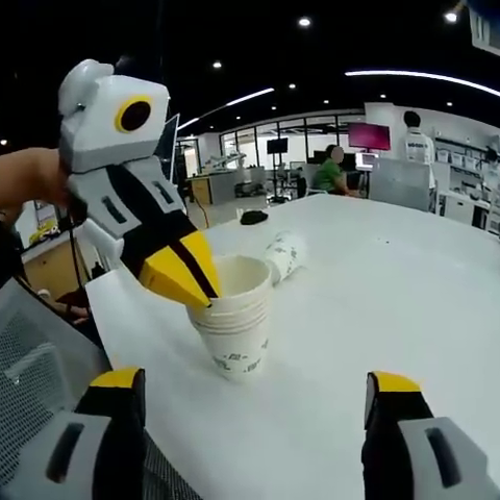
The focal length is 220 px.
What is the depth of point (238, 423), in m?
0.164
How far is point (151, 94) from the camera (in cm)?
9.8
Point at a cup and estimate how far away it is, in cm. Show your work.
Position in the image: (286, 254)
Endpoints: (273, 240), (294, 269)
Apparent span = √((294 - 273)² + (269 - 240)²) = 36 px
Physical span ≈ 6.0 cm
Depth = focal length × physical span / apparent span = 220 × 6.0 / 36 = 36.7 cm
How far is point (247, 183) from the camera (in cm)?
486.2
